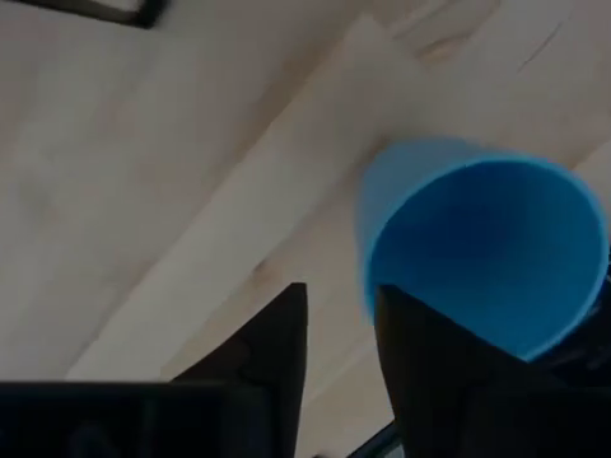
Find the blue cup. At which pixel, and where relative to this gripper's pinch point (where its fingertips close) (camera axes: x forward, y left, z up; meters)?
(488, 248), offset (0.076, -0.072, 0.011)

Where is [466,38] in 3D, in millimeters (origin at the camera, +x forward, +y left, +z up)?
(197, -77, 91)

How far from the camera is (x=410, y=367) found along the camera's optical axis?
0.256ft

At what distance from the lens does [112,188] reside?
224 mm

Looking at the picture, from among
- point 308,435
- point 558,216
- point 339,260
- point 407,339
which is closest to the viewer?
point 407,339

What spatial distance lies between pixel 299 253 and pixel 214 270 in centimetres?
5.2

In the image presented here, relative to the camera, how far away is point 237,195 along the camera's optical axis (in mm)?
226

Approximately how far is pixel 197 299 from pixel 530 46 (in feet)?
0.739

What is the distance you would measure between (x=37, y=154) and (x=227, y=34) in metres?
0.119

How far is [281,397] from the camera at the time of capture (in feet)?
0.212

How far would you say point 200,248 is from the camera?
0.782 ft

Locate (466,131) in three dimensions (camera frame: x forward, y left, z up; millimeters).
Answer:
(215, -84, 51)

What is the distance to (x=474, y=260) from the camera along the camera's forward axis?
0.190 metres

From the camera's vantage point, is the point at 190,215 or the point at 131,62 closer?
the point at 131,62

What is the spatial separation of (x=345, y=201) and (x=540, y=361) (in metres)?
0.159

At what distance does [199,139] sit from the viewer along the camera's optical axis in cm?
21.4

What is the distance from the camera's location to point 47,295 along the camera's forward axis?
9.78 inches

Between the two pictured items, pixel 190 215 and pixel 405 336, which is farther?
pixel 190 215
